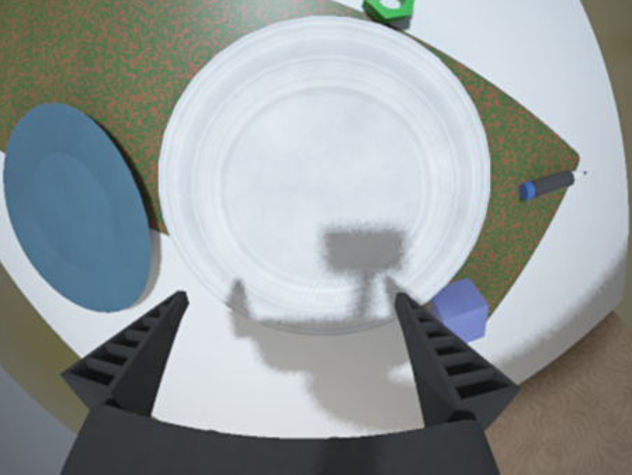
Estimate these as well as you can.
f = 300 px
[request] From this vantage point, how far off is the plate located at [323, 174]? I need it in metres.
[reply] 0.206 m
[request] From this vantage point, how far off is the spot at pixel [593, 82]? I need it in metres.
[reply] 0.165 m
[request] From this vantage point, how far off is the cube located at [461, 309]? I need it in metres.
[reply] 0.224 m
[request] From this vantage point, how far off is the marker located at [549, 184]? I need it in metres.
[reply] 0.197 m
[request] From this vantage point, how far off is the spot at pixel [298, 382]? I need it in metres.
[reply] 0.318 m
